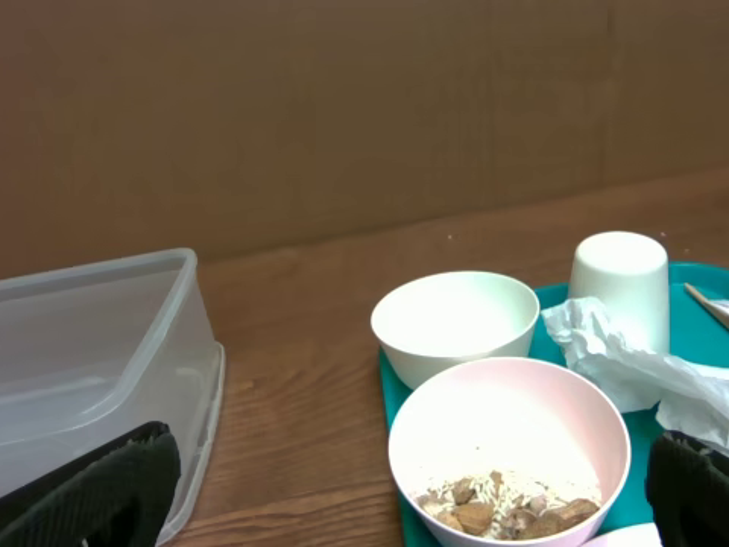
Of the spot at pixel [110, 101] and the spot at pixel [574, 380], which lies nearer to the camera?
The spot at pixel [574, 380].

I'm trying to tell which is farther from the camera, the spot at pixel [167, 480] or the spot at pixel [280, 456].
That's the spot at pixel [280, 456].

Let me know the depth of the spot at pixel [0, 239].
It's roughly 60.2 cm from the lens.

